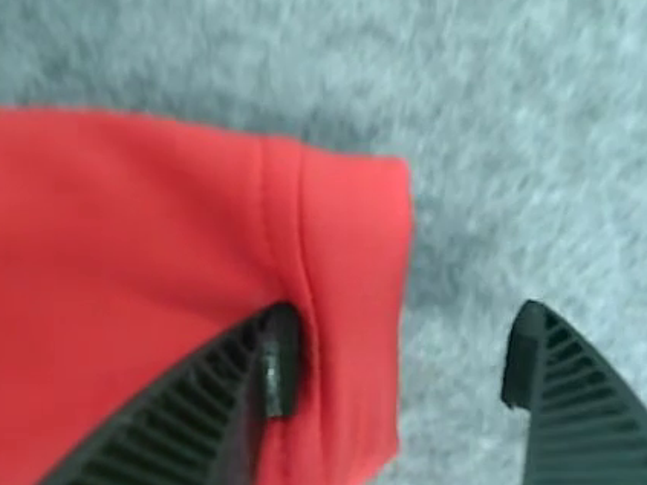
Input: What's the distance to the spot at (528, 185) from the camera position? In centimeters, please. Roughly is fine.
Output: 14 cm
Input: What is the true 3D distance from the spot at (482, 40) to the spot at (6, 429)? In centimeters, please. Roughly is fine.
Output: 12 cm
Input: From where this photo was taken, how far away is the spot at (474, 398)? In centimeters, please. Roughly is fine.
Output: 14 cm
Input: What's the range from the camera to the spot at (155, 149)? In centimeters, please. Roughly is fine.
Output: 12 cm
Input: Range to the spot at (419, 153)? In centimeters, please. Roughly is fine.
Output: 14 cm
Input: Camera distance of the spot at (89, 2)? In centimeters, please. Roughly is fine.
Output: 14 cm
